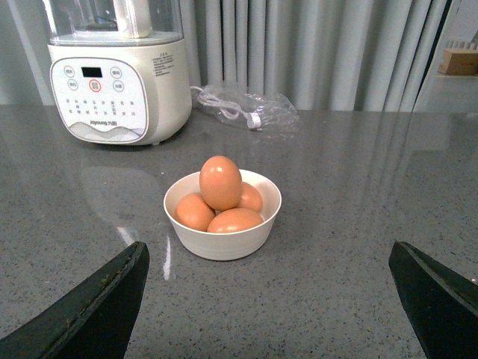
In the camera image, does the large white button-panelled appliance at pixel (112, 90) fail to be on the gripper's right?

yes

Should a hand pushing the large white button-panelled appliance at pixel (112, 90) toward the gripper rest on its left side, camera's view?

yes

